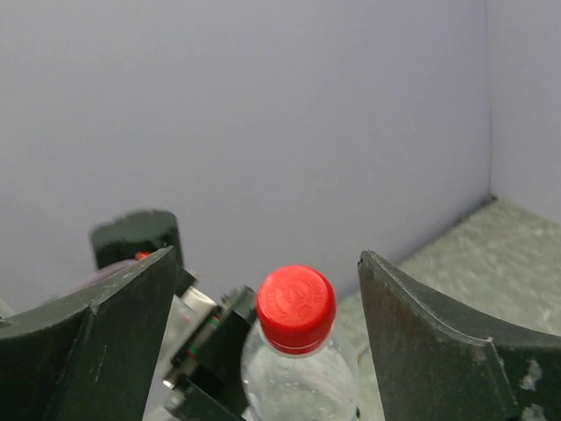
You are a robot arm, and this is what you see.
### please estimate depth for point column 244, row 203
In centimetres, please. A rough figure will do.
69 centimetres

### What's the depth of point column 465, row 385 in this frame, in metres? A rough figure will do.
0.06 metres

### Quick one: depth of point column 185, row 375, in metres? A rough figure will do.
0.24 metres

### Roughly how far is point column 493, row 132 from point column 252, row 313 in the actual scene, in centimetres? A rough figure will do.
83 centimetres

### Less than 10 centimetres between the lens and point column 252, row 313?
No

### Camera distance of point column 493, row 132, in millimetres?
872 millimetres

